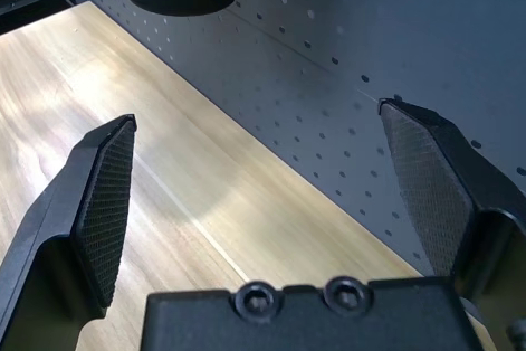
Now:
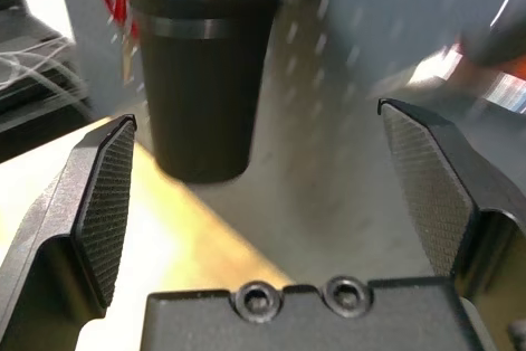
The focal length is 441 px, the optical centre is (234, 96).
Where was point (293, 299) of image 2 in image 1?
on the gripper
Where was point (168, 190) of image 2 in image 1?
[151, 73]
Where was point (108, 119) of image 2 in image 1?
[89, 3]
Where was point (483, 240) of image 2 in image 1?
on the gripper
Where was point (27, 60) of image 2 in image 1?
out of view
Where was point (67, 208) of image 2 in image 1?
on the gripper
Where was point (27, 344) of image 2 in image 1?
on the gripper
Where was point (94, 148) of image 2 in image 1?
on the gripper
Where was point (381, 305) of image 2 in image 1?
on the gripper
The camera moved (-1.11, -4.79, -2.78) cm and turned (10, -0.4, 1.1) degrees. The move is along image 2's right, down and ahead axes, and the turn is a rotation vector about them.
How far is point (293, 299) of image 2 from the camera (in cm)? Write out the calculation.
Same point in image 1: it moves with the camera, so can't triangulate
Estimated depth ≈ 6.2 cm
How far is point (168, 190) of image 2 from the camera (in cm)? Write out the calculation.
Same point in image 1: (151, 73)
Lens distortion: small
With the camera's turn undone = (151, 73) rotated by (-10, 0.4, -1.1) degrees = (154, 152)
Shift in y = 152 − 190 = -38 px
Pixels from centre = 152 − 96 = 56 px
Depth = (focal length × move down − pixels from centre × move ahead) / shift = (441 × (-4.79) − 56 × (-2.78)) / (-38) = (-2112.39 − (-155.68)) / (-38) = -1956.71 / (-38) = 51.5 cm
